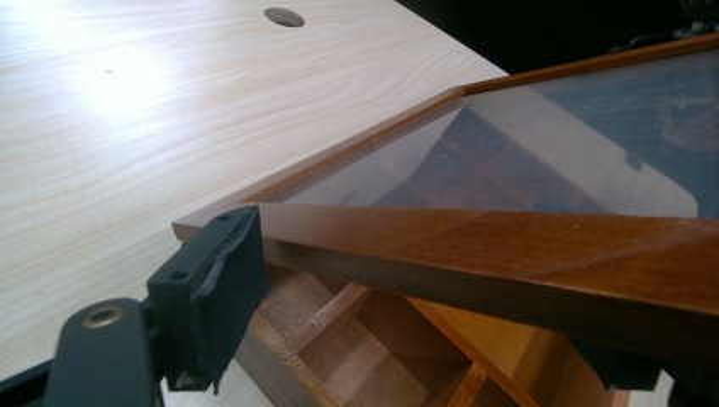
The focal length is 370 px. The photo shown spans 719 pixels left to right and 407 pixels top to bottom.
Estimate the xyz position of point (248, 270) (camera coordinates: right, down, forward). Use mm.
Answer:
(-27, 16, 89)

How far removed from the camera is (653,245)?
6.4 centimetres

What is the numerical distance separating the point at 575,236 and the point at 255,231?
7.3cm

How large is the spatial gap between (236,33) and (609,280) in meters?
0.428

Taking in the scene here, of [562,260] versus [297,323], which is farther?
[297,323]

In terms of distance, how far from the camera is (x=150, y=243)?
212mm

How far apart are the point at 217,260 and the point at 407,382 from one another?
15.8 centimetres

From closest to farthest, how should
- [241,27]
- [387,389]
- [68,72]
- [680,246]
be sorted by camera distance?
[680,246], [387,389], [68,72], [241,27]

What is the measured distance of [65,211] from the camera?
0.209m

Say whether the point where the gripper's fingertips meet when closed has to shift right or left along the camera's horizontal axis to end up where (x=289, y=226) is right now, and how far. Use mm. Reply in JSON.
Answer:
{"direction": "left", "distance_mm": 33}

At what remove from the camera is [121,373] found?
5.3cm

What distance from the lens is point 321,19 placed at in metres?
0.483

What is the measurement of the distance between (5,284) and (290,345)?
0.147 m

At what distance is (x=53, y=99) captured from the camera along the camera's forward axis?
26.0cm

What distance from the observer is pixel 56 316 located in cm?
17.4

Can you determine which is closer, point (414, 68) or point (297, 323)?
point (297, 323)

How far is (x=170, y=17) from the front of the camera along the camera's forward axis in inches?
14.85

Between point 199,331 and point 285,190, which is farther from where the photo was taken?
point 285,190

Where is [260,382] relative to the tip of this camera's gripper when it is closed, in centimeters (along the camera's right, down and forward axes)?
(-5.7, 7.8, 6.1)

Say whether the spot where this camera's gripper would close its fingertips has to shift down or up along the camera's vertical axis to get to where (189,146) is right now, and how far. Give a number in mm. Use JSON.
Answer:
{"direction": "up", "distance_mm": 49}

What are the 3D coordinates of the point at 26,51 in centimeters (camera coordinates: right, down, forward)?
(-25.8, -11.8, 28.4)

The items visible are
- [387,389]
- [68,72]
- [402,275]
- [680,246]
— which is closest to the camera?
[680,246]

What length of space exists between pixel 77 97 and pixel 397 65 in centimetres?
33.4

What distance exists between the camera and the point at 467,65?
0.529 m

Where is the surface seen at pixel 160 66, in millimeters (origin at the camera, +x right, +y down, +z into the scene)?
(-174, -120, 319)

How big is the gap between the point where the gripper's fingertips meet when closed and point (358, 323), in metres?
0.118

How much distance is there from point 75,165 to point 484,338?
277 mm
